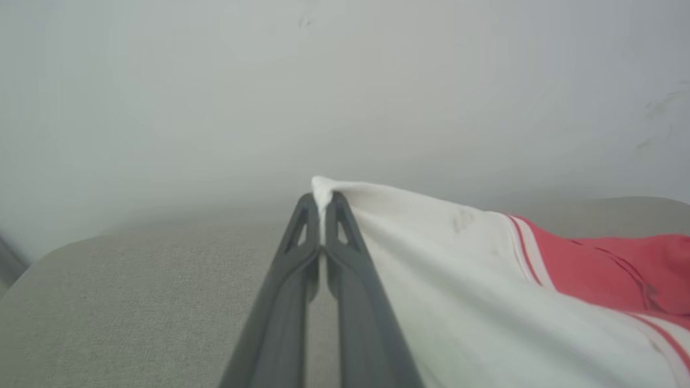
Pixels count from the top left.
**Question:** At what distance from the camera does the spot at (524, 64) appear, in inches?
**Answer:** approx. 20.7 inches

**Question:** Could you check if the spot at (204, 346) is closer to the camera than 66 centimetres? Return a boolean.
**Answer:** true

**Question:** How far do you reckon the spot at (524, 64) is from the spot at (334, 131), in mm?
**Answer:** approx. 339 millimetres

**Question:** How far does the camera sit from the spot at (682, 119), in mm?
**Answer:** approx. 615 millimetres

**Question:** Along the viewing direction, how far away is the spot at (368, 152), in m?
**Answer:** approx. 0.602 metres

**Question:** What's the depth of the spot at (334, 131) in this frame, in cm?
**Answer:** approx. 57.0 centimetres

